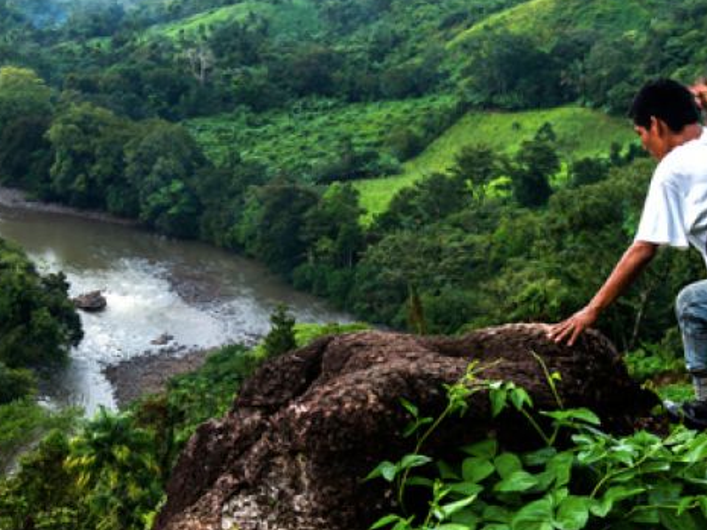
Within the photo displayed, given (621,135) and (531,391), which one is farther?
(621,135)

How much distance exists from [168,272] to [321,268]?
28.8ft

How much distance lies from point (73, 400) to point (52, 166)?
28.0 metres

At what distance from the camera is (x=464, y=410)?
3.29 m

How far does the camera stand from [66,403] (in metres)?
38.0

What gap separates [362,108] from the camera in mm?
77833

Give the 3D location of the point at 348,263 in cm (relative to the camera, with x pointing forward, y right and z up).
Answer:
(4997, -26, 7)

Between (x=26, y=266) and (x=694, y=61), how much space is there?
1766 inches

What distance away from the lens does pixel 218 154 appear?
6684 centimetres

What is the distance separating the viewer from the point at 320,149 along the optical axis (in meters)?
67.9

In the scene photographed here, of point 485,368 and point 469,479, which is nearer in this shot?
point 469,479

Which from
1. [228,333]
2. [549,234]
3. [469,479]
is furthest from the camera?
[228,333]

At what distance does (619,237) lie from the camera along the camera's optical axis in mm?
31758

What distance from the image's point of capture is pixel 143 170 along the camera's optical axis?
5896 centimetres

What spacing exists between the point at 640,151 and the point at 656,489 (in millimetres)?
57384

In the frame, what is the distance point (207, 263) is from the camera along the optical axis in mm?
54172

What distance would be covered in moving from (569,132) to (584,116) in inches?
85.7

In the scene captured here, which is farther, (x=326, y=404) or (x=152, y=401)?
(x=152, y=401)

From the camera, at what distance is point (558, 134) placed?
6323 cm

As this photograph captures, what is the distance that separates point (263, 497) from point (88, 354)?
41.0 metres

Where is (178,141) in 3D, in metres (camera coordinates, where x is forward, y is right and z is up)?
(59.91, -10.64, 7.46)

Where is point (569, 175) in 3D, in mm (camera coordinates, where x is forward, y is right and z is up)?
(53510, 11414, 4751)

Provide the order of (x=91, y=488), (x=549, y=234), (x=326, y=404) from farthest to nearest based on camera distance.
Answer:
1. (x=549, y=234)
2. (x=91, y=488)
3. (x=326, y=404)
